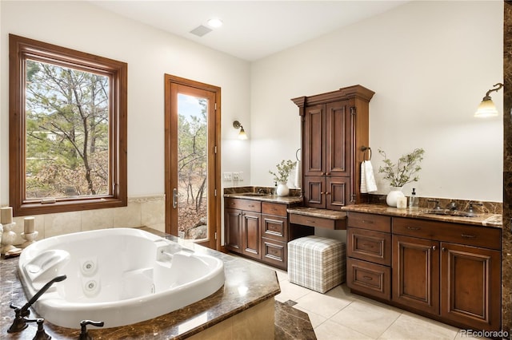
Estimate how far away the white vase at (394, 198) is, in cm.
282.4
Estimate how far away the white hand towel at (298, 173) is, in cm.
361.3
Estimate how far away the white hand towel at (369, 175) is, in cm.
298.8
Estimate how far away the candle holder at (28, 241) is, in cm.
233.2
